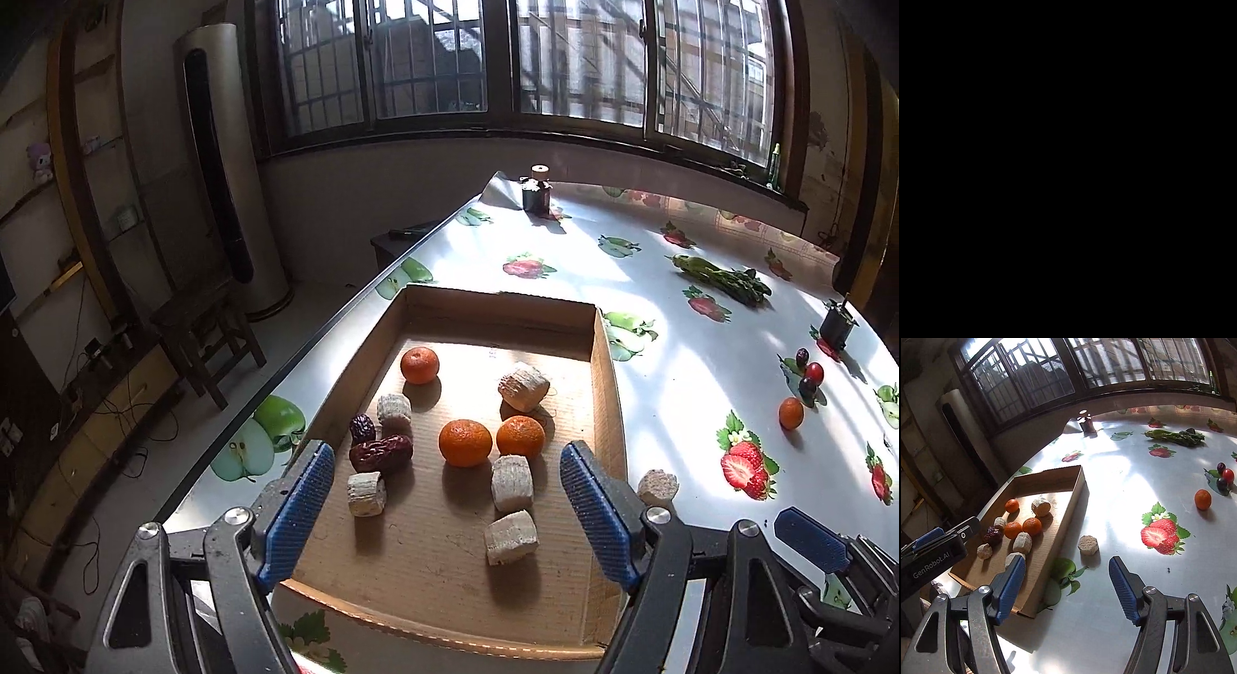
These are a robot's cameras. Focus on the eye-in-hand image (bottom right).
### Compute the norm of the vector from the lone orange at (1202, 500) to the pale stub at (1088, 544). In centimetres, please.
18.8 cm or so.

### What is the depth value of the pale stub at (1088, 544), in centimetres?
Somewhere near 20.3 cm.

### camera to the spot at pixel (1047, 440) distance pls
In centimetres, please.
Around 155.3 cm.

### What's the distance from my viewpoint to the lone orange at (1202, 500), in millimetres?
175 mm.

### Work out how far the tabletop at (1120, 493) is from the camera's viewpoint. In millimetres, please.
It's 279 mm away.

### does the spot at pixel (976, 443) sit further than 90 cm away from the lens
Yes.

